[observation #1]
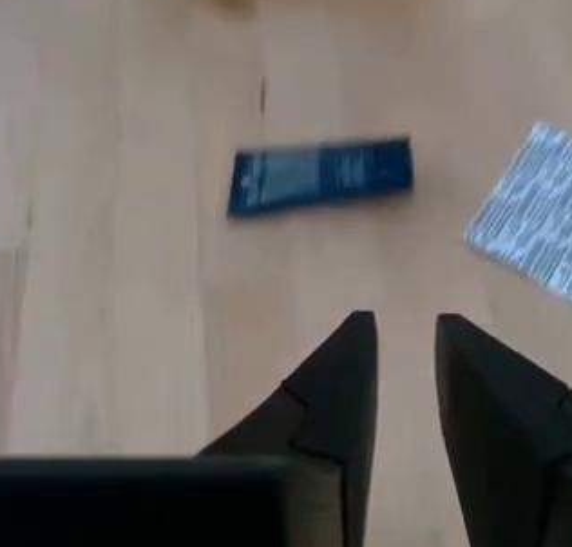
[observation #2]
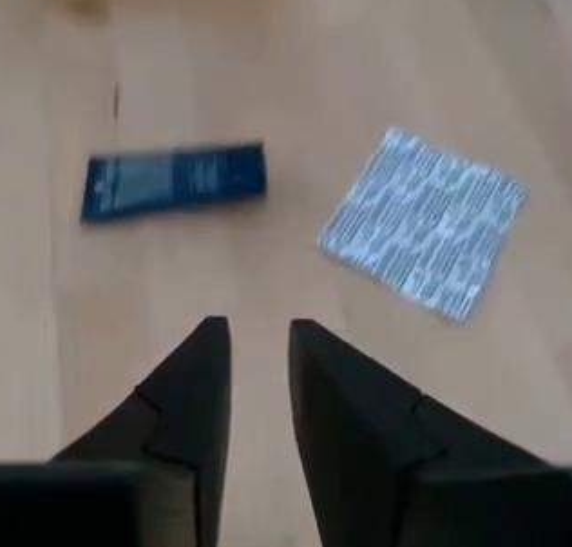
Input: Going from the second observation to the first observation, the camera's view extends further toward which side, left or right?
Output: left
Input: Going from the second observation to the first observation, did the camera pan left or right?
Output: left
